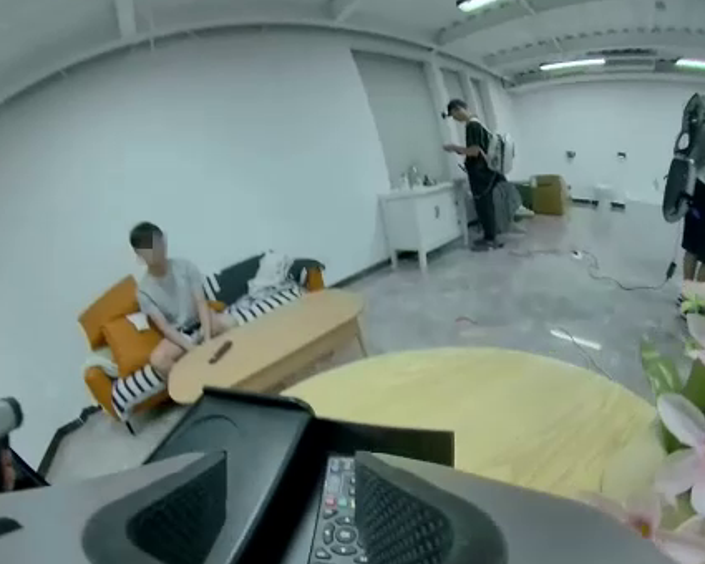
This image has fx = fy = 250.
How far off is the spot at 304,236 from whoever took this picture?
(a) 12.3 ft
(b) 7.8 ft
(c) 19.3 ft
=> b
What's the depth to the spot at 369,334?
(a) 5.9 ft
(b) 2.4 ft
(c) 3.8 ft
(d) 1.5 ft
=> a
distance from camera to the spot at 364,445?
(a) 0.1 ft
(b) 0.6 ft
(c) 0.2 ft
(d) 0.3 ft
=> b
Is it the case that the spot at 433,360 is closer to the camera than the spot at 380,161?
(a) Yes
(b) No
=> a
